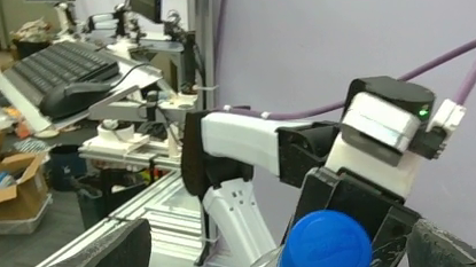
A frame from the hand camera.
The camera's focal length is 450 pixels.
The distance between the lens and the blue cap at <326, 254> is 15.1 cm.
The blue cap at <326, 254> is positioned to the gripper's right.
